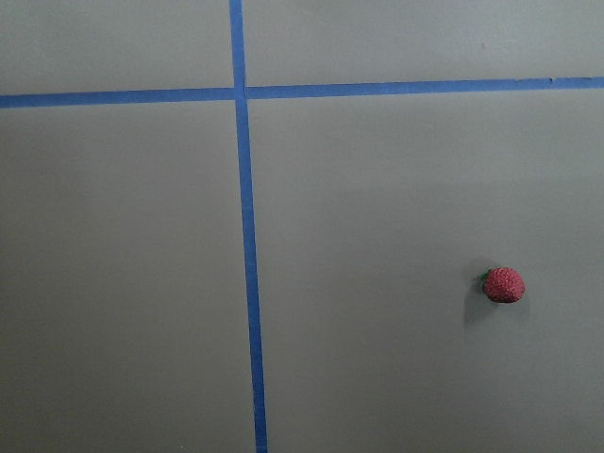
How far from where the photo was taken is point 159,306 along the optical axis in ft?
1.183

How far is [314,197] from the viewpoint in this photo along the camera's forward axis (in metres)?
0.365

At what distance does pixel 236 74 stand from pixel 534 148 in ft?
0.851

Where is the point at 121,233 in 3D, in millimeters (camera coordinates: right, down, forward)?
(-146, 4, 355)

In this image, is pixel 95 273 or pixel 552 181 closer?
pixel 95 273

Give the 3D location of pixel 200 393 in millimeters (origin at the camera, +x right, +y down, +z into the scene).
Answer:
(-85, 137, 367)

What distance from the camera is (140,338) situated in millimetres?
361

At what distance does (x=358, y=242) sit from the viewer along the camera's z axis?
0.370 metres

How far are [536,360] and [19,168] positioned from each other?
464mm

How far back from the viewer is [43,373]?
357mm

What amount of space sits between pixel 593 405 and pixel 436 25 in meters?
0.364

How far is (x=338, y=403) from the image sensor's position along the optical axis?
377 millimetres

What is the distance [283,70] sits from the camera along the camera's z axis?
0.356 metres

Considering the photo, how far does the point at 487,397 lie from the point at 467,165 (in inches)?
8.07

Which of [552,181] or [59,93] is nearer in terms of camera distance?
[59,93]

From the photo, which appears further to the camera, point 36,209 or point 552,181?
point 552,181

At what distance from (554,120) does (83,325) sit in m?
0.431

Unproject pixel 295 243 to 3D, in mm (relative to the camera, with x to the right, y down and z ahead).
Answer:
(-6, 12, 366)

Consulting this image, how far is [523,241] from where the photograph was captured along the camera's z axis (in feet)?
1.250

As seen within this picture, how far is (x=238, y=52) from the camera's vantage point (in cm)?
35.2

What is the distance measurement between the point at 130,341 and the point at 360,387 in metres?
0.196
